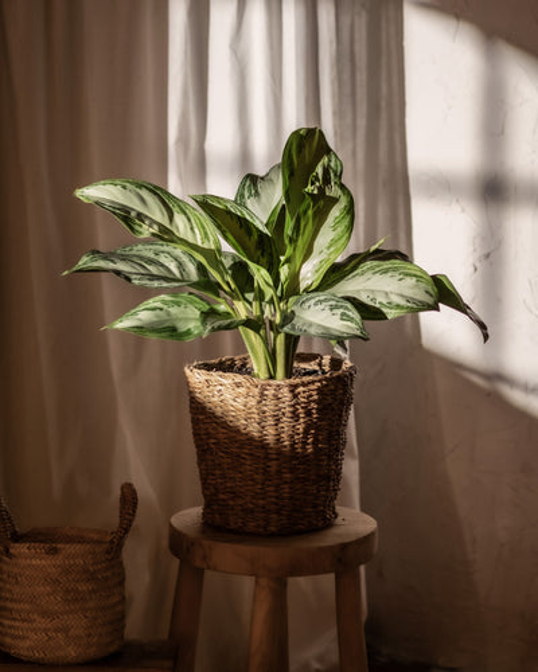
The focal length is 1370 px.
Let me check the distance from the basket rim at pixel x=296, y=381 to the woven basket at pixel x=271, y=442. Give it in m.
Around 0.089 m, point to point.
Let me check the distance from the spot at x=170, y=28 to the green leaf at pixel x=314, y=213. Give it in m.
Around 0.564 m, point to point.
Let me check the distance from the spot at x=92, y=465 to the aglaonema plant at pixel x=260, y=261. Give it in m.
Around 0.544 m, point to point.
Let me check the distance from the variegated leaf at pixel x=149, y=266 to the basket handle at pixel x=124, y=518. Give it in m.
Around 0.358 m, point to point.
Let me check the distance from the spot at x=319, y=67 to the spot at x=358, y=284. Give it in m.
Around 0.614 m, point to point.
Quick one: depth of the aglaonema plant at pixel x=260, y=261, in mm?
Maybe 1828 mm.
